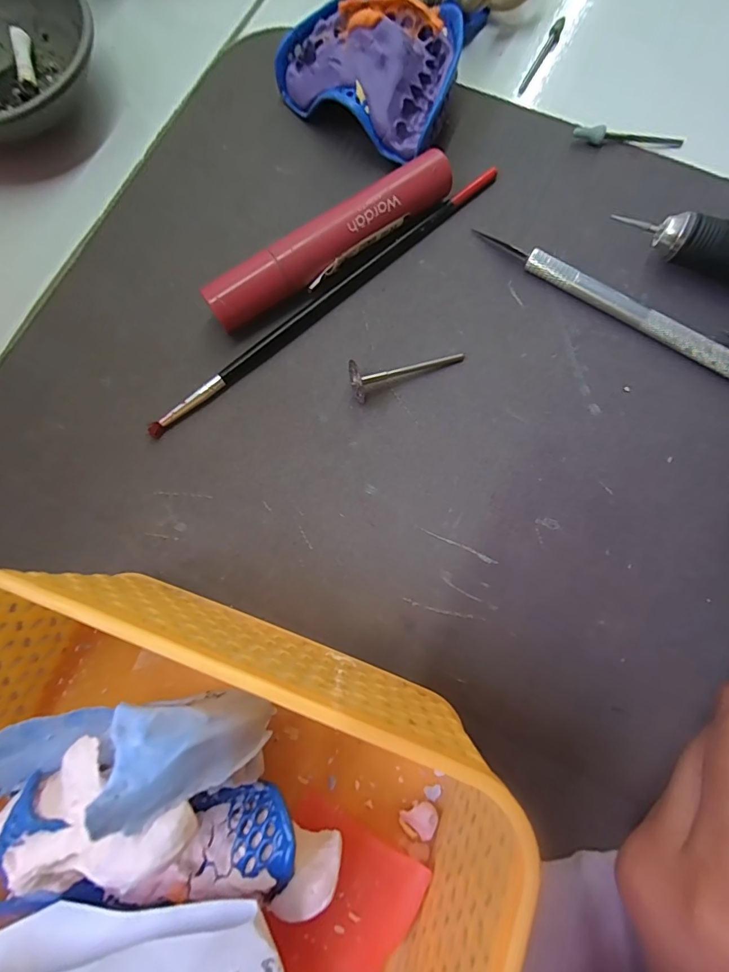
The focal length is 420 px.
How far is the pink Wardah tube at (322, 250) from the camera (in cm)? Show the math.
Opposite edges: (211, 312), (450, 167)
Physical size across the line of sight ~ 10.7 cm
Apparent size = sqrt((450 - 211)**2 + (312 - 167)**2) = 280 px
Depth = focal length * physical size / apparent size = 420 * 10.7 / 280 = 16.1 cm
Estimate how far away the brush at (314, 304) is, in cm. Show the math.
Opposite edges: (149, 432), (490, 168)
Physical size across the line of sight ~ 16.8 cm
Apparent size = sqrt((490 - 149)**2 + (432 - 168)**2) = 431 px
Depth = focal length * physical size / apparent size = 420 * 16.8 / 431 = 16.4 cm
